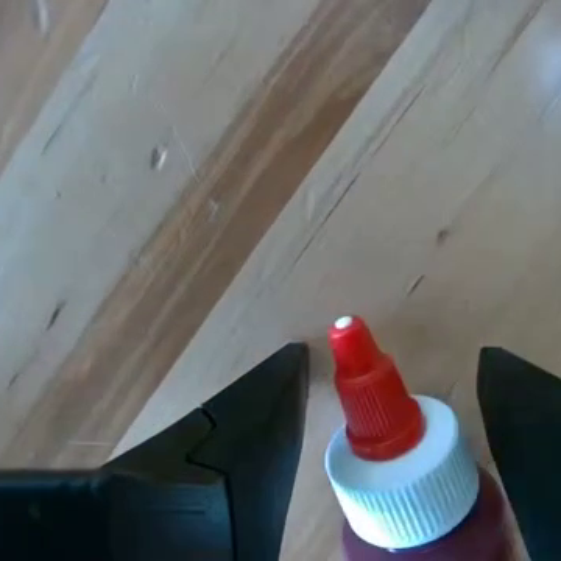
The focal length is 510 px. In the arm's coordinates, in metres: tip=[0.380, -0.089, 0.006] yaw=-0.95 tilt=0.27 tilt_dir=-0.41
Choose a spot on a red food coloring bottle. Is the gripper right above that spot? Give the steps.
Red food coloring bottle: at (399, 468)
Spot straight below the gripper: (402, 372)
Offset right in the picture ~ -0.006 m
Offset up in the picture ~ -0.012 m
Picture right, in the arm's axes = (cos(yaw), sin(yaw)) = (cos(-0.95), sin(-0.95)) = (0.582, -0.813)
Picture up, in the arm's axes = (-sin(yaw), cos(yaw)) = (0.813, 0.582)
Move = offset right * picture right + offset up * picture up = -0.006 * (0.582, -0.813) + (-0.012) * (0.813, 0.582) = (-0.013, -0.002) m
New position = tip + move = (0.380, -0.089) + (-0.013, -0.002) = (0.367, -0.091) m
Distance to move = sqrt((-0.013)**2 + (-0.002)**2) = 0.013 m
Lined up (within 0.02 m)? 0.013 < 0.02, so yes
